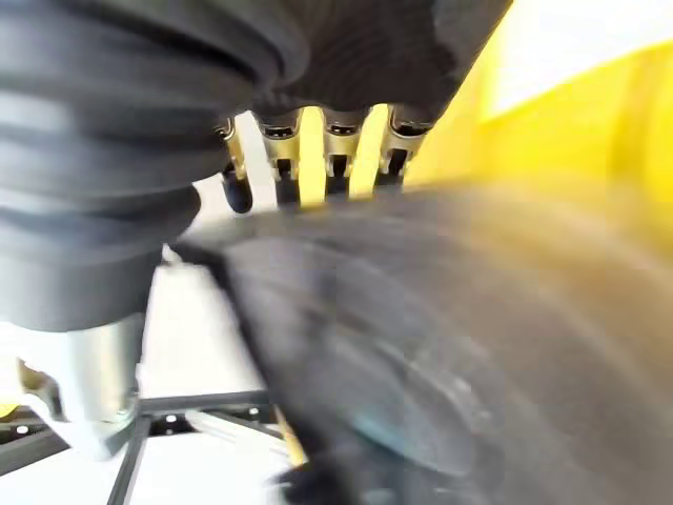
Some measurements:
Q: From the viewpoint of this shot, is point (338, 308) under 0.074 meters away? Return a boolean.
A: false
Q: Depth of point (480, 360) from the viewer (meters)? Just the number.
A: 0.113
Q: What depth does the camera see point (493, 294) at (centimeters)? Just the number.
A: 12.1
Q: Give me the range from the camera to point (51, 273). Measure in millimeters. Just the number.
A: 80
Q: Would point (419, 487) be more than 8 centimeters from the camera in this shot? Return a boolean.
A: true
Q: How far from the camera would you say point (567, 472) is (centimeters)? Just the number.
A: 9.7
